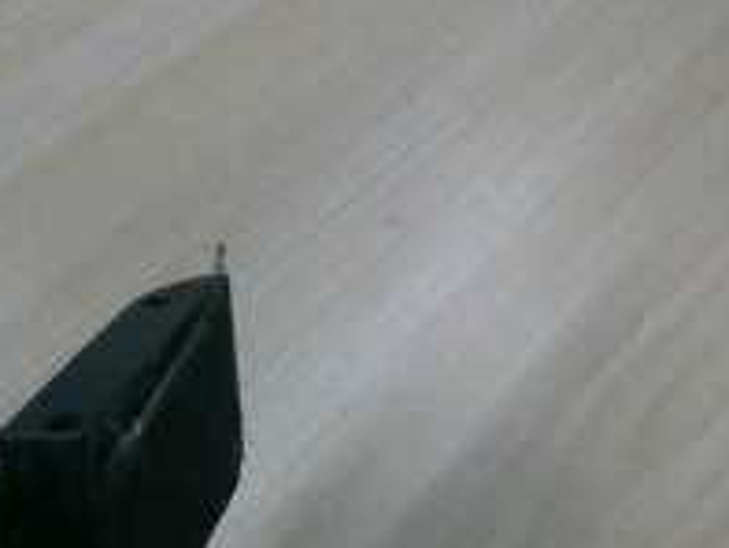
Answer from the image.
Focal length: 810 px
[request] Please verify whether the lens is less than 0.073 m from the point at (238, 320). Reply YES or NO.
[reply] NO
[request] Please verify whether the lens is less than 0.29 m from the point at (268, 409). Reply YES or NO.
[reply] YES
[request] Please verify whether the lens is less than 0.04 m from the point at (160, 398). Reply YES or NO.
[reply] NO
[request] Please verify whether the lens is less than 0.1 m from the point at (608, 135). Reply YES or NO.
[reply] NO
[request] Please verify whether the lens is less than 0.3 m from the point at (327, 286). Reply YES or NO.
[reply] YES
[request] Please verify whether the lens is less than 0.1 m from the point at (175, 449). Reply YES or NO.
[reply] YES
